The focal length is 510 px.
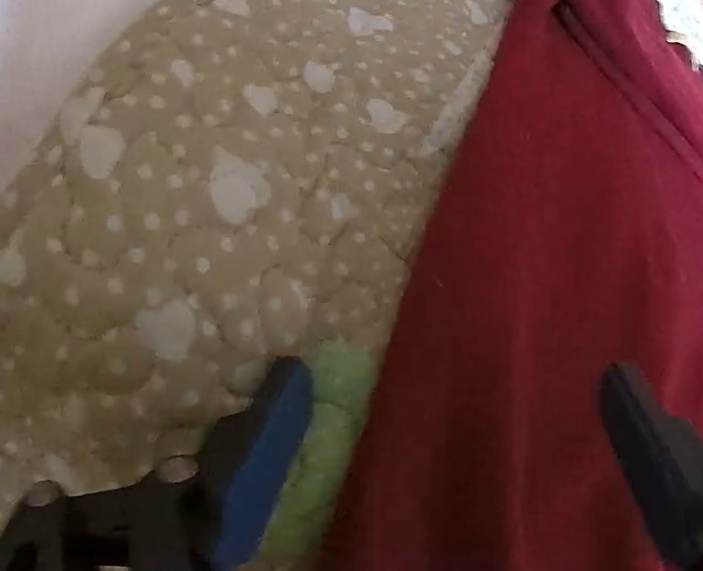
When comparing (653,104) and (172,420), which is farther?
(653,104)

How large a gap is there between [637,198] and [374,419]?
16.1cm

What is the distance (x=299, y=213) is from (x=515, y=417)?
7.9 centimetres

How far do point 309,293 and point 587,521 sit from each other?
112 millimetres

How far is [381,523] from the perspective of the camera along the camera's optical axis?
0.373 ft

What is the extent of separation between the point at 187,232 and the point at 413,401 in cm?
6.9

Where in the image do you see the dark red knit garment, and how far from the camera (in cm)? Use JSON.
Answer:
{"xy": [592, 305], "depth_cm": 16.6}

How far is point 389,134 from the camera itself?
6.20 inches

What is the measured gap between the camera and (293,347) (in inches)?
4.67

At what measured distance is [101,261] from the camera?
97mm

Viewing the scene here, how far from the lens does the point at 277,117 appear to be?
0.131 m

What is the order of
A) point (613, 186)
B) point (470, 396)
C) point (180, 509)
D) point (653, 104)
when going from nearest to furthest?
point (180, 509)
point (470, 396)
point (613, 186)
point (653, 104)

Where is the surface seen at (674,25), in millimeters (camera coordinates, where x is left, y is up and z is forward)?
(-330, 273, 401)

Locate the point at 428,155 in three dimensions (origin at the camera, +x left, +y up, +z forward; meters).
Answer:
(-0.025, 0.044, 0.165)

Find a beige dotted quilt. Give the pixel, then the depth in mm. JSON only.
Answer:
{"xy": [212, 190], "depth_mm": 114}

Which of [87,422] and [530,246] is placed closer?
[87,422]

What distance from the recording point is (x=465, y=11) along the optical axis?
0.204 m

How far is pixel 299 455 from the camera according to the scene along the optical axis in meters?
0.116

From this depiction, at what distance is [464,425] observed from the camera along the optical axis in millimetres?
127
